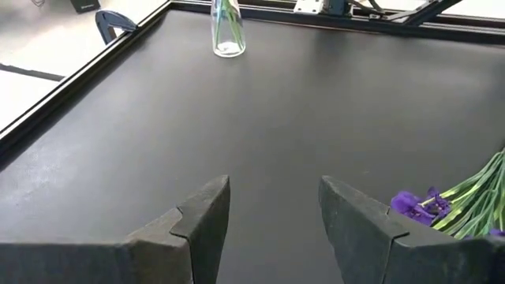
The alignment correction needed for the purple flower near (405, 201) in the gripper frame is 12.3 centimeters to the right and 6.8 centimeters down.
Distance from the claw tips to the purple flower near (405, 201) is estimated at 17.1 centimeters.
